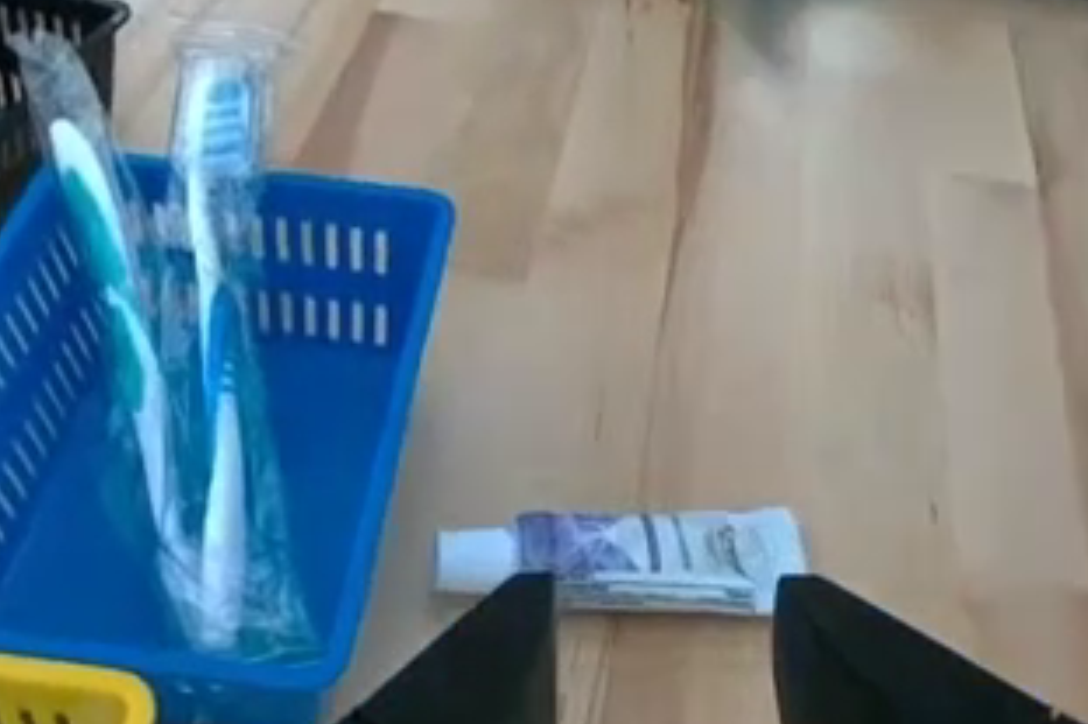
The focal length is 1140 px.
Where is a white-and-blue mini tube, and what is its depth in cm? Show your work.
Pixel: (613, 550)
Edge pixels: (435, 563), (809, 563)
Size in the image = 809 - 435 = 374 px
Physical size ≈ 10.2 cm
Depth = focal length * physical size / size in the image = 1140 * 10.2 / 374 = 31.1 cm
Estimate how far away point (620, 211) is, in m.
0.407
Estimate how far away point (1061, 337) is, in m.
0.385
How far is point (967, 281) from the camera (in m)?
0.400
